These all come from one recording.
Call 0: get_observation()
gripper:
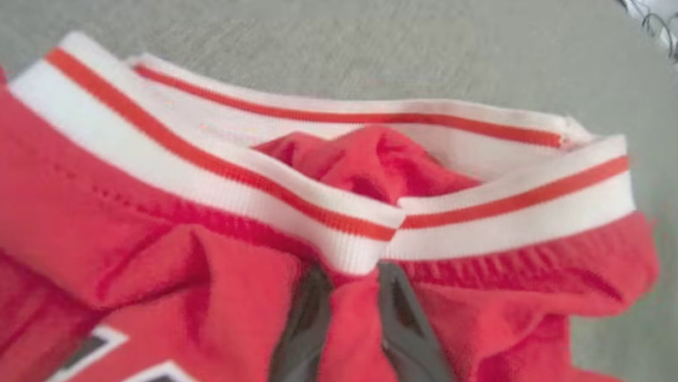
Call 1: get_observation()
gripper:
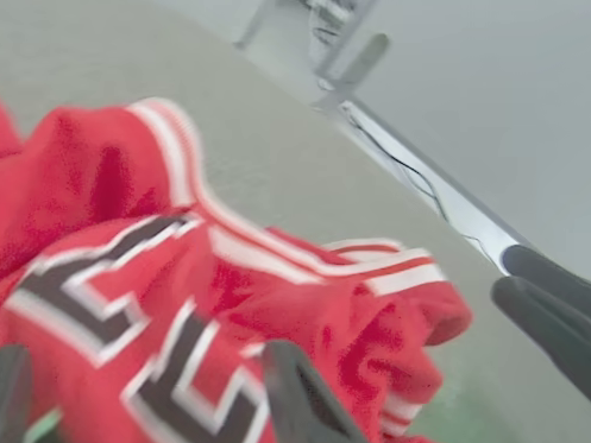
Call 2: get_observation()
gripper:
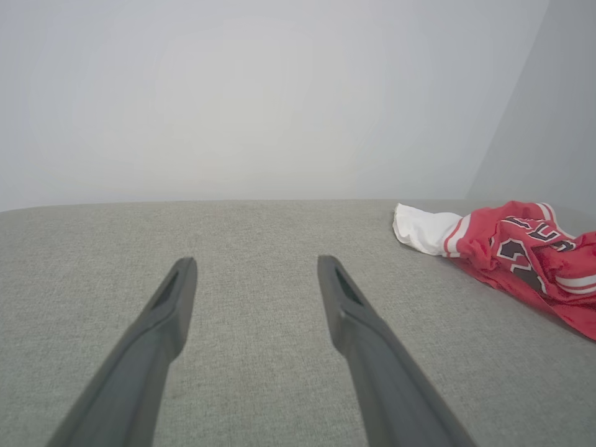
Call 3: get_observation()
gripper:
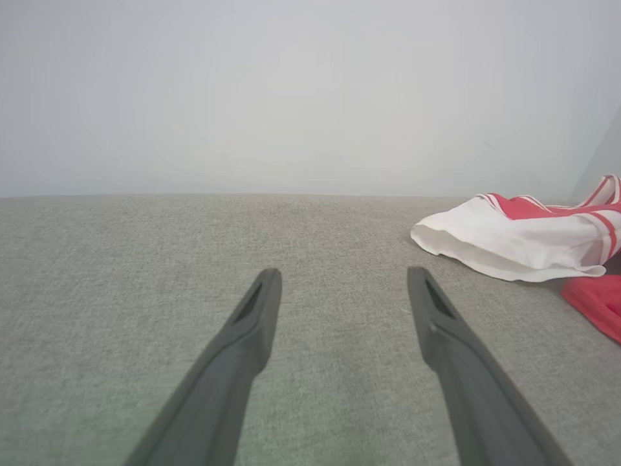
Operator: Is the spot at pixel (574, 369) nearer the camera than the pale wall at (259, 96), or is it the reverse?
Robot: the spot at pixel (574, 369)
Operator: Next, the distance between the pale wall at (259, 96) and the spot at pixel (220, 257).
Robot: 287 mm
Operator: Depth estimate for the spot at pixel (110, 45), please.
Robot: 381 mm
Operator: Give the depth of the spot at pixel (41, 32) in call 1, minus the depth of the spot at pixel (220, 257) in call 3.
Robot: 142 mm
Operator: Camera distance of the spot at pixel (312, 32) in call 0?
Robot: 215 mm
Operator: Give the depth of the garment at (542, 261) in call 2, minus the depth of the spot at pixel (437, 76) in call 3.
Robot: -137 mm
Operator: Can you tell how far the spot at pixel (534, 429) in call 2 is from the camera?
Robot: 214 mm
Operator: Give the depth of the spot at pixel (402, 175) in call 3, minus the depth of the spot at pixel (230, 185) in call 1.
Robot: 181 mm
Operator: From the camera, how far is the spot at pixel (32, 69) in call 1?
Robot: 314 mm
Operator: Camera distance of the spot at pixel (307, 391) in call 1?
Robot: 95 mm
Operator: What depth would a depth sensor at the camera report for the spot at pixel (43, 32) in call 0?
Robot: 160 mm
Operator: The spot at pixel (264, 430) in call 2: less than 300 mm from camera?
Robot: yes
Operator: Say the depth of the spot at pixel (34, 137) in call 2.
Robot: 479 mm
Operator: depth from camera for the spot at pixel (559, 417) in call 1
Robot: 402 mm
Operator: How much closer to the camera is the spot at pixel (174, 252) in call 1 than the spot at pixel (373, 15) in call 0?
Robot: 99 mm
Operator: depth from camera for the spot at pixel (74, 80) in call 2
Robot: 460 mm
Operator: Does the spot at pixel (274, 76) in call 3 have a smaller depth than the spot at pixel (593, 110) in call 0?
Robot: no
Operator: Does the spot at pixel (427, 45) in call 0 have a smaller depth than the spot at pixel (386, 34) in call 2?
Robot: yes
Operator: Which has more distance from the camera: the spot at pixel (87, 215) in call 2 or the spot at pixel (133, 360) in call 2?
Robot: the spot at pixel (87, 215) in call 2
